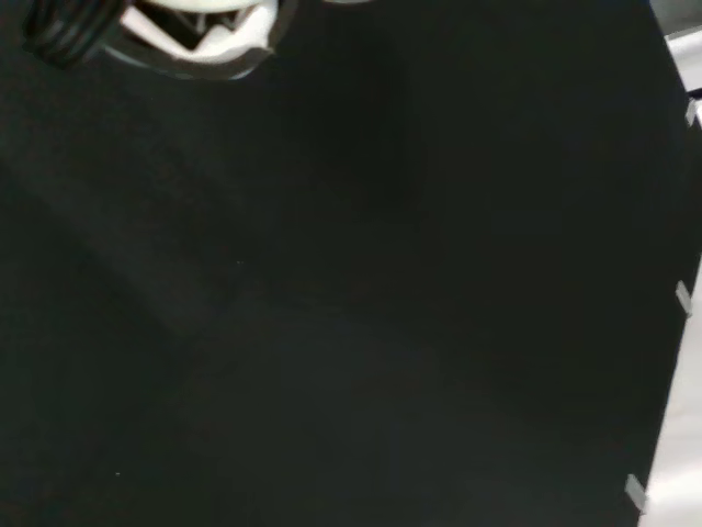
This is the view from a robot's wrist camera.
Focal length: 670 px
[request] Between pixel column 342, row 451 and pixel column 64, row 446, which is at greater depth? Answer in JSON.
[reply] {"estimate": "pixel column 342, row 451"}
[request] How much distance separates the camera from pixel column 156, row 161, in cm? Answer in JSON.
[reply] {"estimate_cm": 34.7}
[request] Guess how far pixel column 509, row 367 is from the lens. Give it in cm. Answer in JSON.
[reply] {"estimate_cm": 54.2}
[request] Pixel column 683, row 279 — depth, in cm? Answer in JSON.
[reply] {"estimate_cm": 81.0}
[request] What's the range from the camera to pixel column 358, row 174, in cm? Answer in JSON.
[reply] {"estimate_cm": 44.8}
